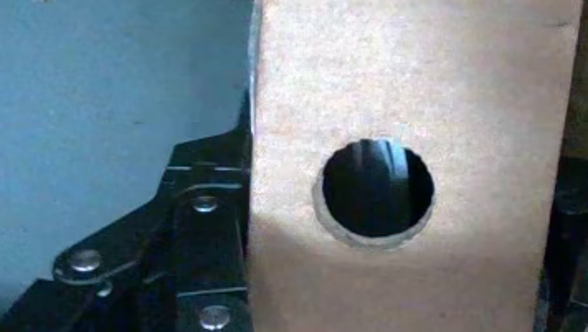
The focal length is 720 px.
The box at (417,30) has a depth from the camera of 11.5 cm.
distance from the box at (417,30) to the surface at (514,142) is roughly 2.5 cm
Along the camera's viewing axis, the surface at (458,187) is 12.1 cm out.
The distance between the lens and the surface at (38,65) is 23.8 cm.
